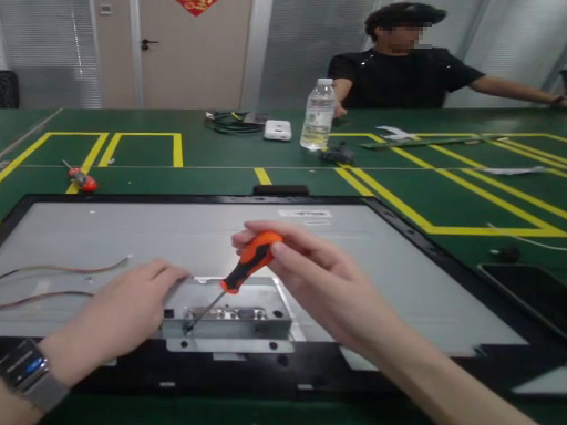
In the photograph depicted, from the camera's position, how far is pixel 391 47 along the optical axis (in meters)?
1.614

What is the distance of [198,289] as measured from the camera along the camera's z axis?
0.398 meters

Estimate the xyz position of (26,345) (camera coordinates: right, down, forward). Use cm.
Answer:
(-20.5, 14.9, 26.8)

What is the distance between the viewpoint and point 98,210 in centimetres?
51.5

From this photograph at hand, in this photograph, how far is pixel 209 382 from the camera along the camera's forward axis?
1.098 ft

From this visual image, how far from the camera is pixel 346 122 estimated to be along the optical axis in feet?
4.023

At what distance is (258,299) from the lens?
406 millimetres

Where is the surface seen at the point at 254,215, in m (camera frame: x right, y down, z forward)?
(-0.047, 0.007, 0.586)

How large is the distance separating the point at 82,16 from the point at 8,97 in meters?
1.513

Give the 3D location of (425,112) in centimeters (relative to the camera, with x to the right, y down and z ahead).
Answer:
(57.1, -56.7, 163.3)

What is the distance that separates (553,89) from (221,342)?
219.53 inches

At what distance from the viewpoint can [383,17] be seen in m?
1.515

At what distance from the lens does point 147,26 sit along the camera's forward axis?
7.766 ft

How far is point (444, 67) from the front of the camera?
1.718m

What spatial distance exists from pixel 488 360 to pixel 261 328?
19.6cm

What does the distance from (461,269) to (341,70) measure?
1369 millimetres
